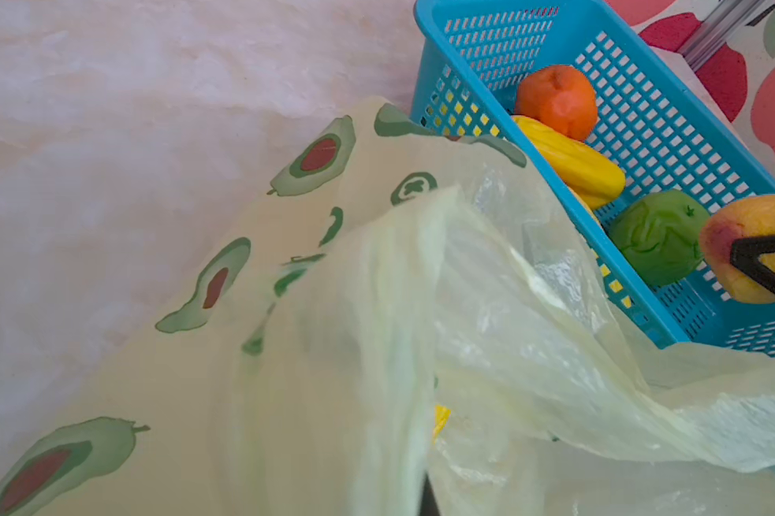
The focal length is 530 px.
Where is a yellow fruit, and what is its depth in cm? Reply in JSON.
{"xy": [579, 164], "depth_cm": 39.6}
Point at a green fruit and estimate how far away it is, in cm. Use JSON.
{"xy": [657, 226], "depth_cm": 39.9}
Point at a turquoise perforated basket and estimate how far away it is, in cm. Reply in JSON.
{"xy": [500, 32], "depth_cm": 43.5}
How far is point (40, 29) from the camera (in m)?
0.35
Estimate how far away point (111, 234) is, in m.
0.29
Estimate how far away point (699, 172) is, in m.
0.46
